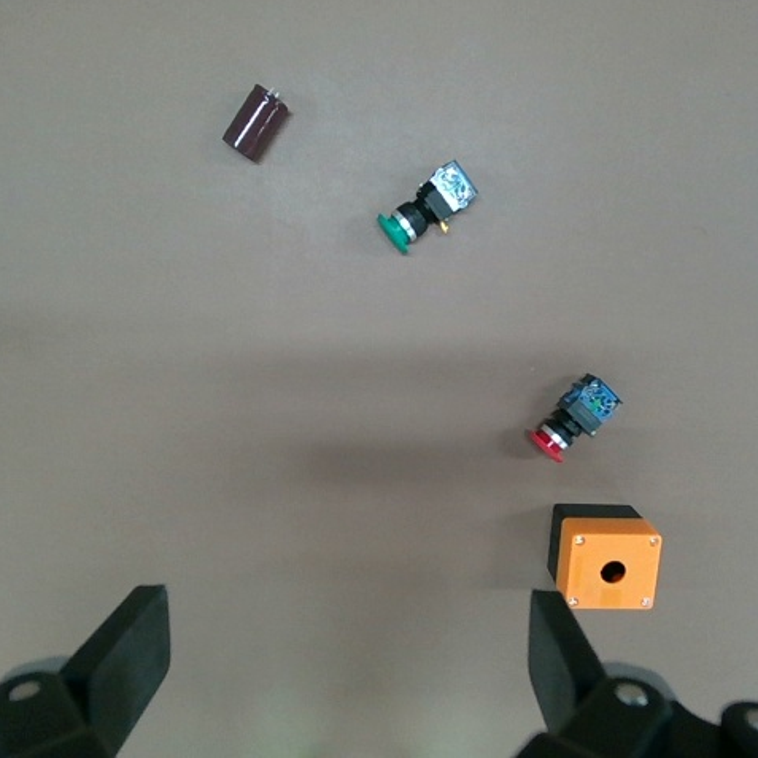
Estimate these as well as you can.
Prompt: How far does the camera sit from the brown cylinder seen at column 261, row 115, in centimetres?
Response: approximately 47.6 centimetres

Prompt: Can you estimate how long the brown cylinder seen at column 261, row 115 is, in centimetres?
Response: approximately 5.4 centimetres

